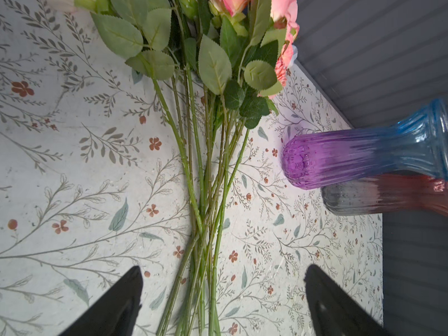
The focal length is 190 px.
Does the purple-blue vase at x=325, y=159 sit on the left-hand side of the gripper in this picture?
Answer:
No
How far must the jaws travel forward to reach the level of the purple-blue vase at x=325, y=159? [mm] Tell me briefly.
Answer:
Still 228 millimetres.
